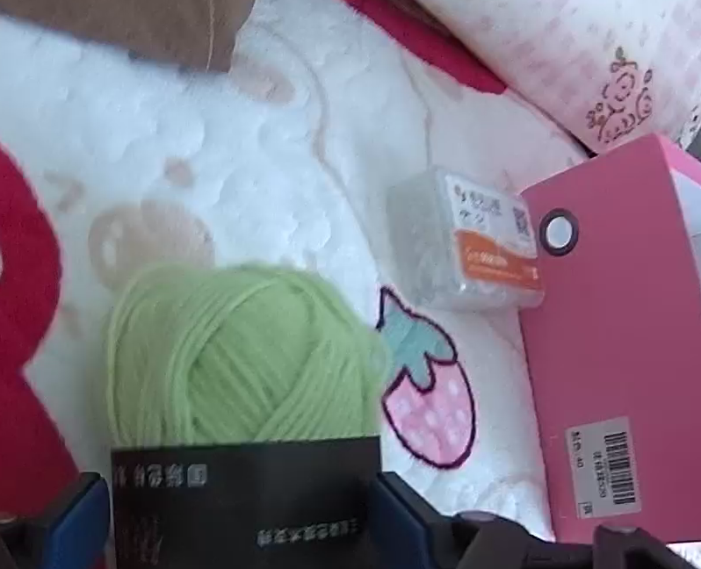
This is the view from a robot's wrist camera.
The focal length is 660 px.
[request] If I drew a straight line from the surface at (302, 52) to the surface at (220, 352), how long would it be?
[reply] Around 7.6 inches
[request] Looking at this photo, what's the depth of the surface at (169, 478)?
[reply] Around 5.2 inches
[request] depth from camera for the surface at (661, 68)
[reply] Around 18.2 inches
